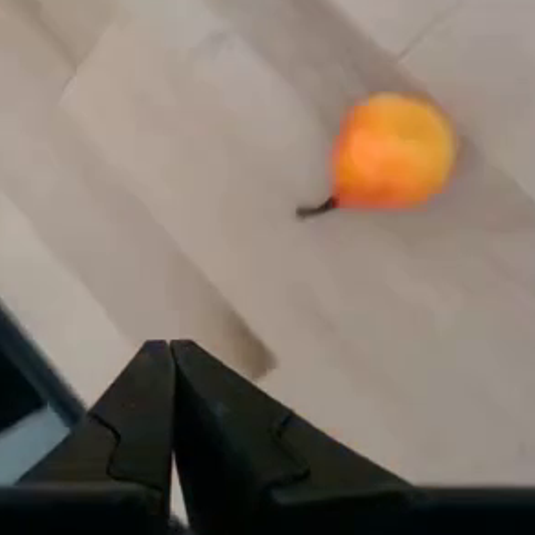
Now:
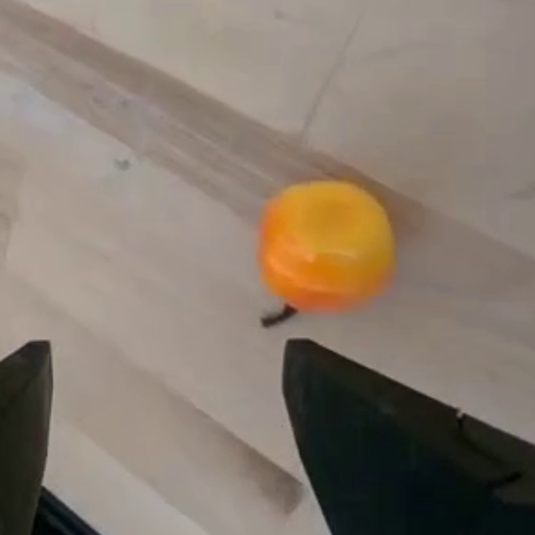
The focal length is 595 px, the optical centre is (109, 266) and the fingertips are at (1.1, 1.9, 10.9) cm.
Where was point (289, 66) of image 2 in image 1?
out of view
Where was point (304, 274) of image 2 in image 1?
[377, 167]
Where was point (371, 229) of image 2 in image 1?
[442, 145]
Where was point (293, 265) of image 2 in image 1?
[371, 157]
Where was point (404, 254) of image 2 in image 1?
[452, 179]
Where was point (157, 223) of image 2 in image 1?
[231, 101]
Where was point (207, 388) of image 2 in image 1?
[221, 260]
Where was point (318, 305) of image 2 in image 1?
[363, 203]
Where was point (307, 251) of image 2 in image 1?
[386, 147]
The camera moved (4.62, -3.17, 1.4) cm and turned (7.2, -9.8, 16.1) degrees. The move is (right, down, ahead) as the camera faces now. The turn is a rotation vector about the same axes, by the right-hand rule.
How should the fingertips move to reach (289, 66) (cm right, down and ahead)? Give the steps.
Match in image 1: out of view, so can't triangulate
Estimated depth ≈ 14.4 cm
Right of the camera = (x − centre x) × depth / focal length = (289 − 109) × 14.4 / 595 = 4.4 cm
Down from the camera = (y − centre y) × depth / focal length = (66 − 266) × 14.4 / 595 = -4.8 cm
From the fingertips = (right, down, depth) − fingertips = (4.4, -4.8, 14.4) − (1.1, 1.9, 10.9) = (3.3, -6.7, 3.5) cm
Between the fingers? no
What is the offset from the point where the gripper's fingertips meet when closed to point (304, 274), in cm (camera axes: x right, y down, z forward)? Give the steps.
Match in image 1: (377, 167)
Lens distortion: small
With the camera's turn undone = (377, 167) rotated by (-7.2, 9.8, -16.1) degrees = (470, 146)
Shift in x = 470 − 304 = 166 px
Pixels from centre = 470 − 109 = 361 px
Depth = (focal length × move right − pixels from centre × move ahead) / shift = (595 × 4.62 − 361 × 1.4) / 166 = (2748.9 − 505.4) / 166 = 2243.5 / 166 = 13.5 cm
Right of the camera = (x − centre x) × depth / focal length = (304 − 109) × 13.5 / 595 = 4.4 cm
Down from the camera = (y − centre y) × depth / focal length = (274 − 266) × 13.5 / 595 = 0.2 cm
From the fingertips = (right, down, depth) − fingertips = (4.4, 0.2, 13.5) − (1.1, 1.9, 10.9) = (3.3, -1.7, 2.6) cm
Between the fingers? no
